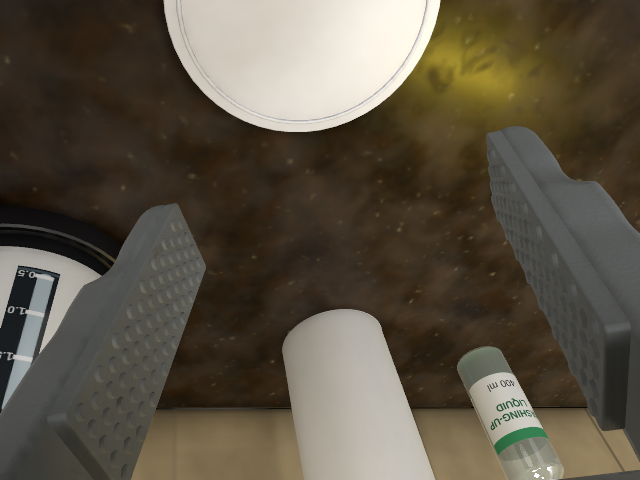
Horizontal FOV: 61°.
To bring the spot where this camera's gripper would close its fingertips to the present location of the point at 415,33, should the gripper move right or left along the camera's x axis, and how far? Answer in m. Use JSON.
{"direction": "right", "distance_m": 0.059}

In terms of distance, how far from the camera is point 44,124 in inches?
14.27

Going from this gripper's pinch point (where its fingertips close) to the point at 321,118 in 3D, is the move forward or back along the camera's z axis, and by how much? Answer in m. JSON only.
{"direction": "forward", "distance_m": 0.240}

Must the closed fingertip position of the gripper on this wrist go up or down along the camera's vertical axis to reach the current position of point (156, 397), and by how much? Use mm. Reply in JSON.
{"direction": "down", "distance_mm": 44}

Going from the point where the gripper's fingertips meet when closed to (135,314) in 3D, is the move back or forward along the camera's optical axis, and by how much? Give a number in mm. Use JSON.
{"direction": "back", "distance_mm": 36}

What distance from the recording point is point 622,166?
0.492 m

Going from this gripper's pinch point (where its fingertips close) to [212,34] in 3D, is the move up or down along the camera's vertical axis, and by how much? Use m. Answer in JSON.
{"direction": "up", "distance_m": 0.115}

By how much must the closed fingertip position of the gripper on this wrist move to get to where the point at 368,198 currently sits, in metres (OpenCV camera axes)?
(0.037, -0.024, 0.314)

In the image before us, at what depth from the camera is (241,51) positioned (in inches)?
13.50

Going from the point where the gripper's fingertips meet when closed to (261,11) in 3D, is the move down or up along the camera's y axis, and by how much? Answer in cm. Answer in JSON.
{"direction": "up", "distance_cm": 12.8}

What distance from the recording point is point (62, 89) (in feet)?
1.146

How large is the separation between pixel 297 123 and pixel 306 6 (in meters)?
0.080

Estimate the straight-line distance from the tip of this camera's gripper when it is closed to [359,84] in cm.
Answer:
24.9

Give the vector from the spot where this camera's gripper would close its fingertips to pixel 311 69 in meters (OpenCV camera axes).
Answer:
(-0.010, -0.102, 0.214)

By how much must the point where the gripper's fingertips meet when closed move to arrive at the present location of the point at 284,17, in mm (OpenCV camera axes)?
(-26, -126, 188)

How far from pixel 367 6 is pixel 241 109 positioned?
106mm

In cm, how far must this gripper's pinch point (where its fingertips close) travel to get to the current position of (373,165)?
29.8

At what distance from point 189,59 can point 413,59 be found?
0.491 ft

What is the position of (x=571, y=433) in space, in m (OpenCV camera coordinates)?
(0.357, 0.275, 0.766)

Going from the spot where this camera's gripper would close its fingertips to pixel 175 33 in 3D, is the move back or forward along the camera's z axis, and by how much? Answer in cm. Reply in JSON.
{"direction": "forward", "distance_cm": 18.2}
